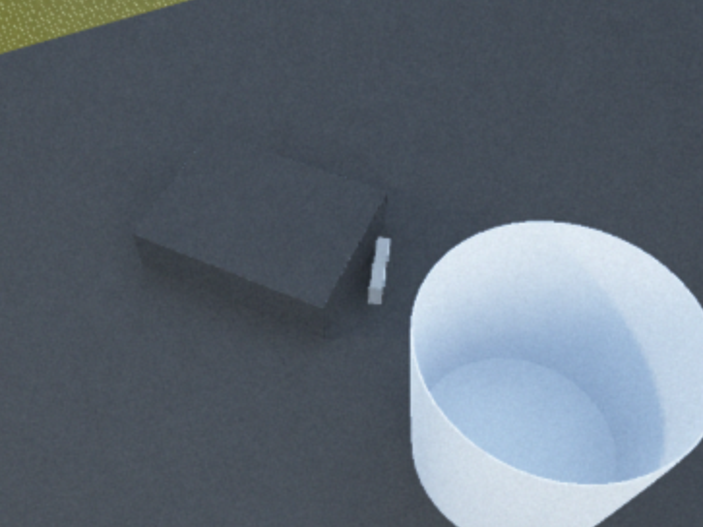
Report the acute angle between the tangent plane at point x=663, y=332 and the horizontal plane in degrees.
86
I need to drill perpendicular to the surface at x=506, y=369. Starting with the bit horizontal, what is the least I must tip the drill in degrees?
88
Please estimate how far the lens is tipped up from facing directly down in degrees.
36
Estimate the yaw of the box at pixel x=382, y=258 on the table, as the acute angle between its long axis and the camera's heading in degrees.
7
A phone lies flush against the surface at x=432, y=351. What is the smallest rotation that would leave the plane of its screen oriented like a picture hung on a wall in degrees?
5
